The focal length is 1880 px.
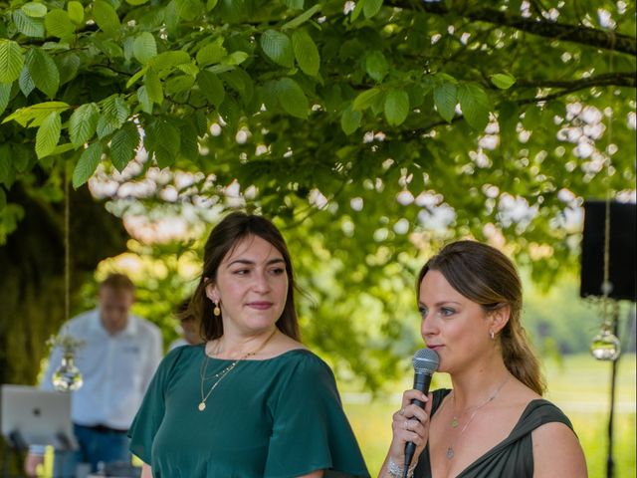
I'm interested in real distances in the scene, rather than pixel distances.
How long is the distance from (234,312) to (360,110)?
0.74 metres

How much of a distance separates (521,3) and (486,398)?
99.0 inches

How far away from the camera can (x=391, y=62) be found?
641 centimetres

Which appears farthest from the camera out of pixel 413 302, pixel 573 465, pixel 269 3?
pixel 413 302

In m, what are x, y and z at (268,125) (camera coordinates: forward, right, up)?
(7.92, -0.21, 0.48)

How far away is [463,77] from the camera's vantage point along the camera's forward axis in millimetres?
6945

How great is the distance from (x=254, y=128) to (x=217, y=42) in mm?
3567

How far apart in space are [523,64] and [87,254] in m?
6.06

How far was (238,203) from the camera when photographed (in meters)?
10.3

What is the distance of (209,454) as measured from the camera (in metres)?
5.20

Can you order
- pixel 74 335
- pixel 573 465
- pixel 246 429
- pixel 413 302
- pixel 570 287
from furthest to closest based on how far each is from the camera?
pixel 570 287, pixel 413 302, pixel 74 335, pixel 246 429, pixel 573 465

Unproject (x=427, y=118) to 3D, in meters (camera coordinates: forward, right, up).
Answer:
(7.21, 0.42, 0.46)

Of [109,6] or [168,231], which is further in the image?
[168,231]

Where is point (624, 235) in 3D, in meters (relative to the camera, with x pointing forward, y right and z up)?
(8.93, 1.45, 0.02)

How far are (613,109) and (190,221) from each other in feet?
31.6

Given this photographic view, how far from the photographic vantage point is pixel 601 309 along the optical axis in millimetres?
9148

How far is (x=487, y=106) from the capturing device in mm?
5036

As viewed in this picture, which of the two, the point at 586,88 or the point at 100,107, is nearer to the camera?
the point at 100,107

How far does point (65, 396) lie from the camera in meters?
10.8

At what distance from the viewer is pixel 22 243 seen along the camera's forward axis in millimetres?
13969

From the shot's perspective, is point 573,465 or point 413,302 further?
point 413,302

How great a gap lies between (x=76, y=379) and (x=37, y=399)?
10.4 ft

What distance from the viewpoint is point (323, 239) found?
52.7ft
